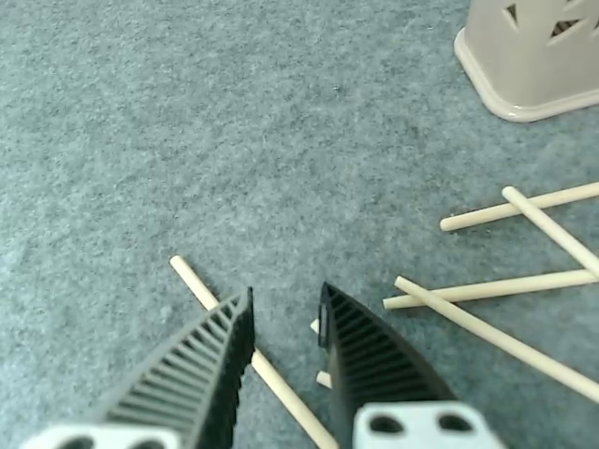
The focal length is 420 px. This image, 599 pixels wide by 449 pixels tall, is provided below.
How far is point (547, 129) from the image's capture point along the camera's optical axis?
0.568 feet

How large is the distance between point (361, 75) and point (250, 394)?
0.479ft

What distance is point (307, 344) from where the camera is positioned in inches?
6.00

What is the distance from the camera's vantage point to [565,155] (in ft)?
0.551

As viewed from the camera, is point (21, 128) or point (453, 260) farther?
point (21, 128)

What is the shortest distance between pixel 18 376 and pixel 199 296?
0.244 feet

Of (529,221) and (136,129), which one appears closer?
(529,221)

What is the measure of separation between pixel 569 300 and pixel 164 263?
15.0 cm

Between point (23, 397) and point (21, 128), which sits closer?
point (23, 397)

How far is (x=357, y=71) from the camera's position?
0.201 m

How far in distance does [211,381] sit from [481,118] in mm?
154

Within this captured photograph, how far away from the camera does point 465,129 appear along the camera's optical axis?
0.586ft

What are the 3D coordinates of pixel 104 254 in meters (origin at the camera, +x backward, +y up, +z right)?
(-0.179, -0.015, -0.078)

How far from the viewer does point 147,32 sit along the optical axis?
0.234m

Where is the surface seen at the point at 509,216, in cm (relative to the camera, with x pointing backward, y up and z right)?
(-16.1, 0.1, 8.3)

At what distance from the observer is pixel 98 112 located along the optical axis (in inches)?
8.41

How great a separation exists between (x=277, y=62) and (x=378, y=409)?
177mm

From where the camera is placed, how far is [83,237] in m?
0.184

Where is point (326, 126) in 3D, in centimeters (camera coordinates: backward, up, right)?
(-19.1, 4.1, 1.6)

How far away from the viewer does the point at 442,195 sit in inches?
6.62

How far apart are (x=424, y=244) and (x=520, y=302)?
0.123 ft
